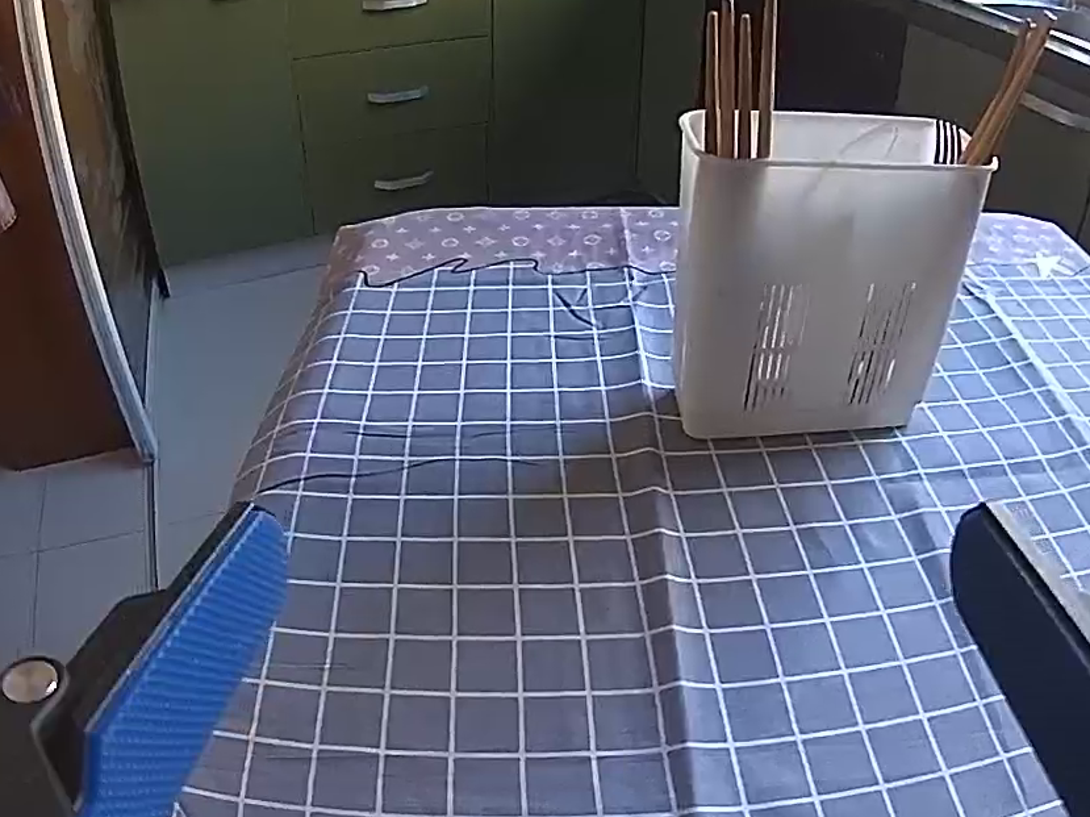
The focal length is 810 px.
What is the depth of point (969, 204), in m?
0.346
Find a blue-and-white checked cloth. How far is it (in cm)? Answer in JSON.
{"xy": [619, 771], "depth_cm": 25.5}
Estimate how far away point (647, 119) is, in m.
2.096
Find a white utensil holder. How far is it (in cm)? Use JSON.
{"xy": [823, 254], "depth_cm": 35.5}
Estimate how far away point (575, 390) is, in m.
0.448
